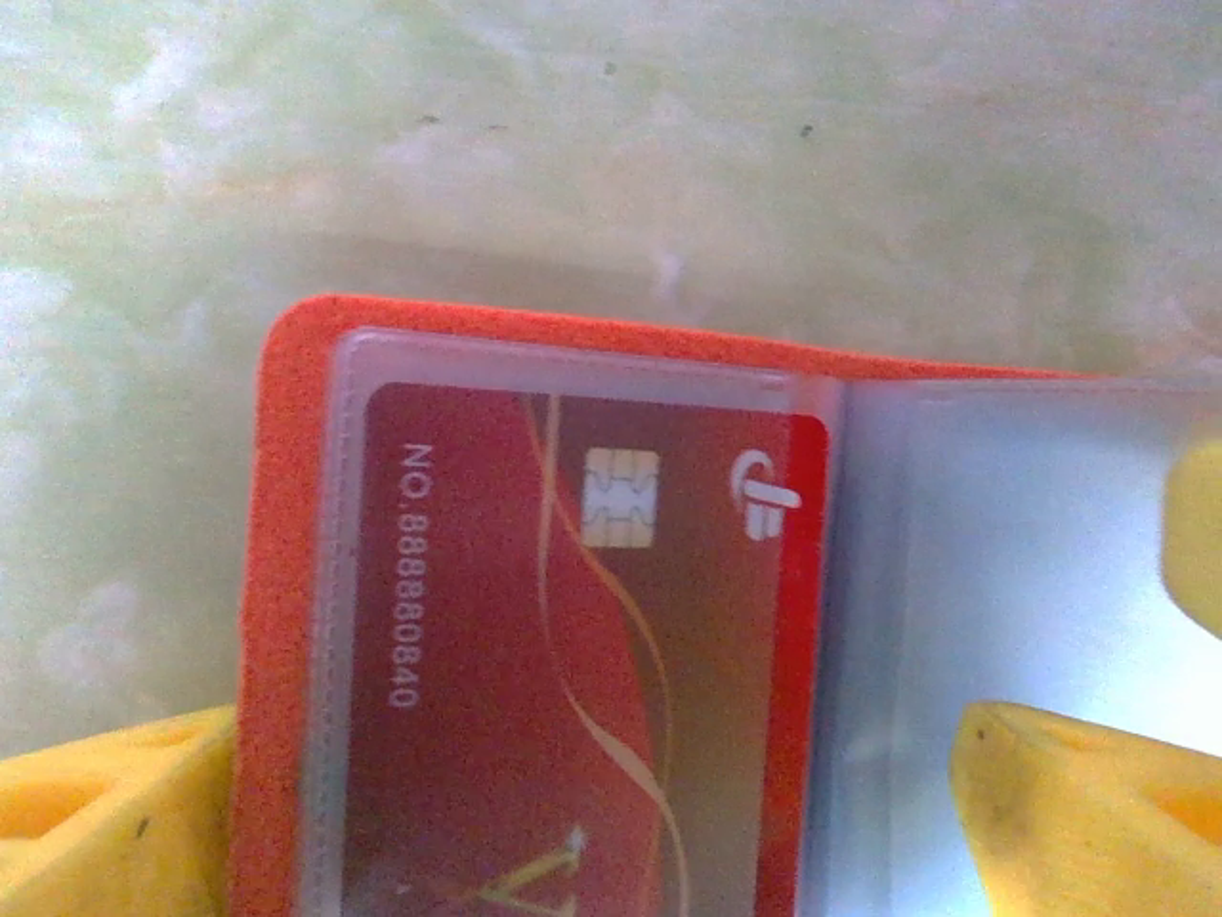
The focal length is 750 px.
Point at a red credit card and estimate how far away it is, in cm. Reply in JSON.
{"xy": [587, 616], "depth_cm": 8.3}
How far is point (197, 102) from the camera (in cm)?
9.0
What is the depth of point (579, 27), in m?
0.098
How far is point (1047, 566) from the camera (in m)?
0.097
